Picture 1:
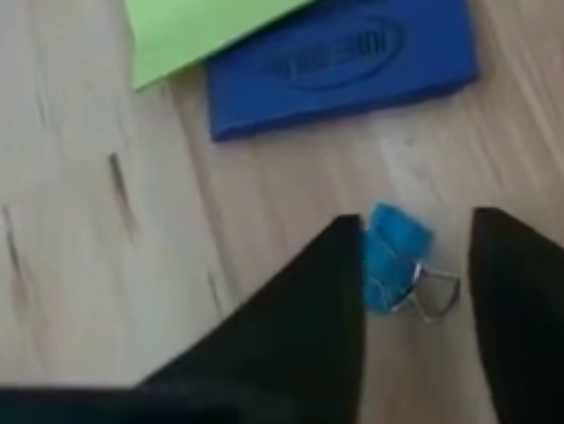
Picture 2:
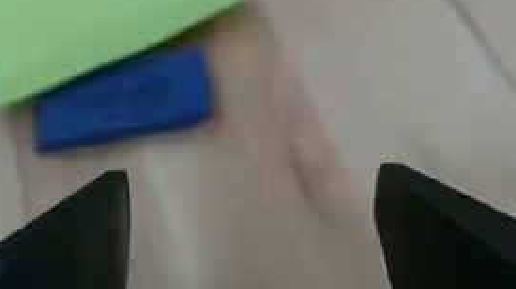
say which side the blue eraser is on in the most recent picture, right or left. left
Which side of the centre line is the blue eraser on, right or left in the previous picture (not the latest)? right
